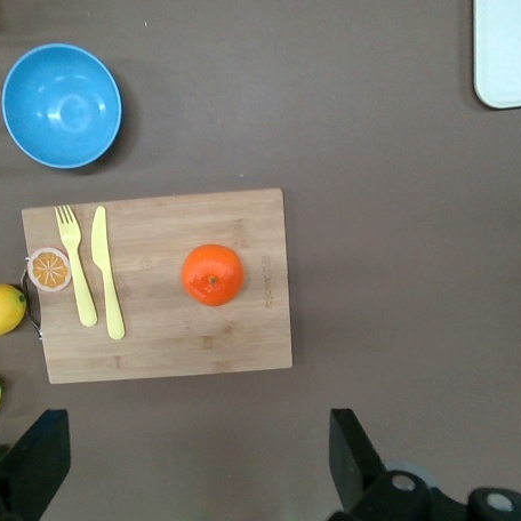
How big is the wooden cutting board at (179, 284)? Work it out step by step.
True size ≈ 32.4 cm
Edge pixels: (38, 294), (286, 278)
Apparent size = sqrt((286 - 38)^2 + (294 - 278)^2) = 249 px
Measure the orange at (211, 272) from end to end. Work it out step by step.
True size ≈ 7.2 cm
Edge pixels: (211, 245), (211, 305)
Apparent size = 305 - 245 = 60 px
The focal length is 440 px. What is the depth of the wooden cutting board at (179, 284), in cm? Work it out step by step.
Distance = focal length * true size / apparent size = 440 * 32.4 / 249 = 57.3 cm
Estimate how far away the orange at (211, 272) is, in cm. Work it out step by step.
Distance = focal length * true size / apparent size = 440 * 7.2 / 60 = 52.8 cm
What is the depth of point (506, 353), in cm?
60.0
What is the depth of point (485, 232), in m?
0.573
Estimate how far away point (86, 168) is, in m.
0.561
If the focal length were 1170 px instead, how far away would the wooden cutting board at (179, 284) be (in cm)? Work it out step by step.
Distance = focal length * true size / apparent size = 1170 * 32.4 / 249 = 152.2 cm
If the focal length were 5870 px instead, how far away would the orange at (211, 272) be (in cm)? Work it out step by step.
Distance = focal length * true size / apparent size = 5870 * 7.2 / 60 = 704.4 cm
